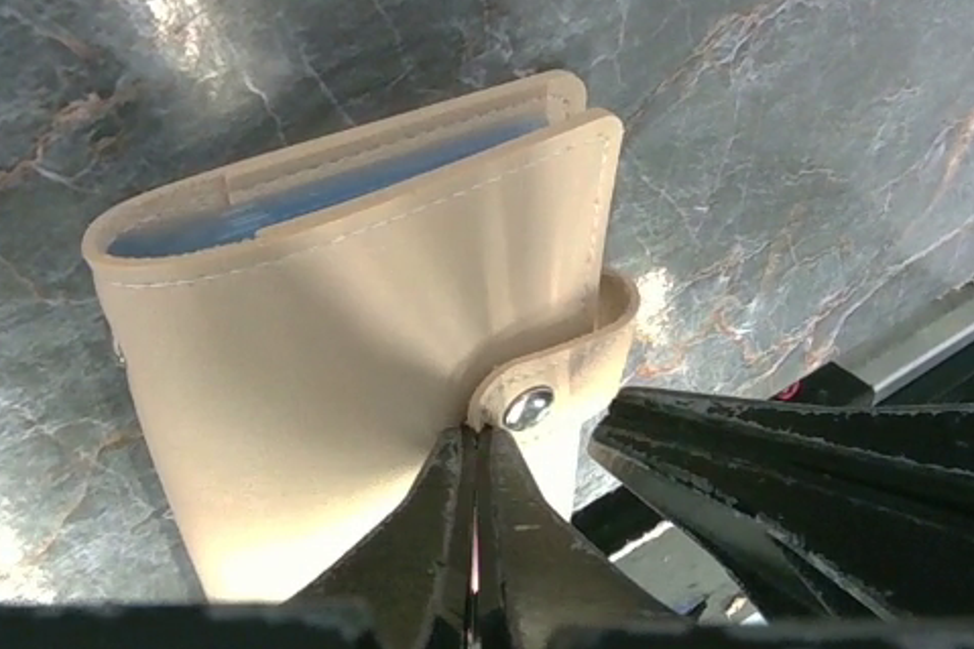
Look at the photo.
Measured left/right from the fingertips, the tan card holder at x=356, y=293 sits 1.5cm to the left.
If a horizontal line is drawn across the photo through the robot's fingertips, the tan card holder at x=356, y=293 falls above it.
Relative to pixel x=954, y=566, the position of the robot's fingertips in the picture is higher.
